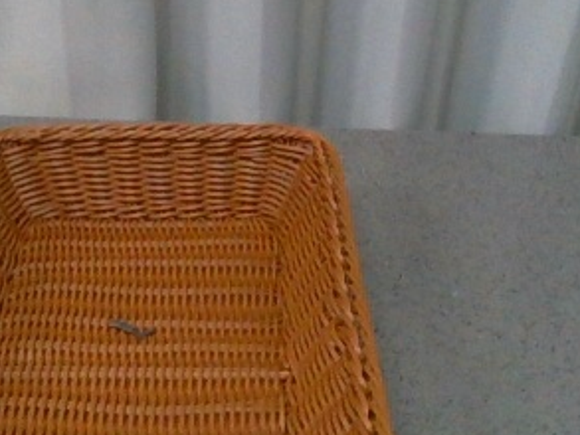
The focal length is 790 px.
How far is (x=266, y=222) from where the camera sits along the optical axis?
0.548 meters

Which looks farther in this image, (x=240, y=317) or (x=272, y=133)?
(x=272, y=133)

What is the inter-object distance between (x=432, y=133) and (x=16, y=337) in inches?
15.75

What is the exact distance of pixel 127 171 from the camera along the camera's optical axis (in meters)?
0.533

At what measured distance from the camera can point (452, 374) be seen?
471 mm

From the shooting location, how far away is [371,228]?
0.575 m

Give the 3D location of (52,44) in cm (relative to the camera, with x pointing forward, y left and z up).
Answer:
(62.6, 19.6, 14.2)

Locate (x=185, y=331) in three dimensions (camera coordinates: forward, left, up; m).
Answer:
(0.463, 0.061, -0.065)

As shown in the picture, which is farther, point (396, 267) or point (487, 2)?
point (487, 2)

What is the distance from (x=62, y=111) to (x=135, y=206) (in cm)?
17.8

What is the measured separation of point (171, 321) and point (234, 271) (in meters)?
0.057

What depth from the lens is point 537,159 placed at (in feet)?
2.194

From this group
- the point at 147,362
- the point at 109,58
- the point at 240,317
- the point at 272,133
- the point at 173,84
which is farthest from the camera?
the point at 173,84

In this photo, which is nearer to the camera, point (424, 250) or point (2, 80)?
point (424, 250)

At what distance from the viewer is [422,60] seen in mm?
670

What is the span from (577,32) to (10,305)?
481mm

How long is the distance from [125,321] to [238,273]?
0.079 metres

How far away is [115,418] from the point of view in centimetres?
41.2

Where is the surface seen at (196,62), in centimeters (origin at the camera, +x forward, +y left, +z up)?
(66.6, 8.0, 13.4)

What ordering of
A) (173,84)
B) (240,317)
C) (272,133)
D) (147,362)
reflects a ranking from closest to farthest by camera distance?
1. (147,362)
2. (240,317)
3. (272,133)
4. (173,84)

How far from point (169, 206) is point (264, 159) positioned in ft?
0.241

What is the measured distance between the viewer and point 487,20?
0.670 m

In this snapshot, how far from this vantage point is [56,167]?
529 mm
